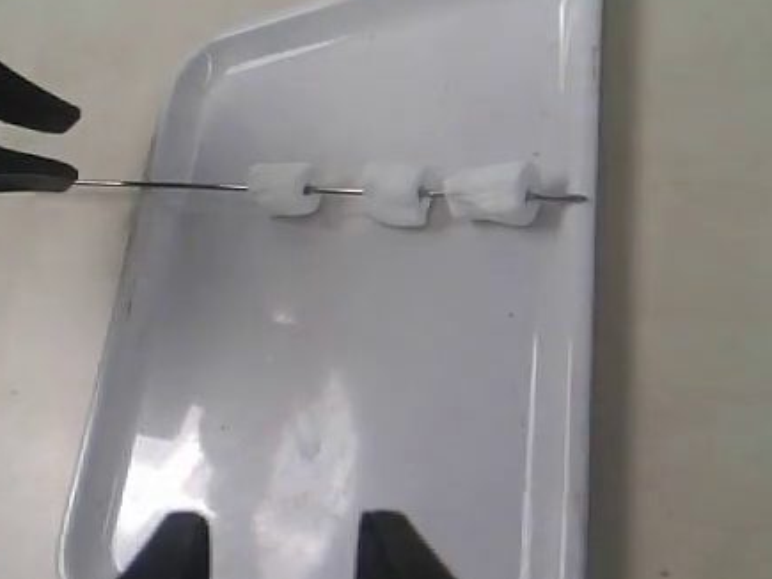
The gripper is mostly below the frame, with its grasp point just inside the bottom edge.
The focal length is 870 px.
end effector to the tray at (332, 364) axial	184 millimeters
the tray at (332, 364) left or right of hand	Right
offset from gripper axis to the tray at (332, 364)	18 millimeters right, then 43 millimeters down
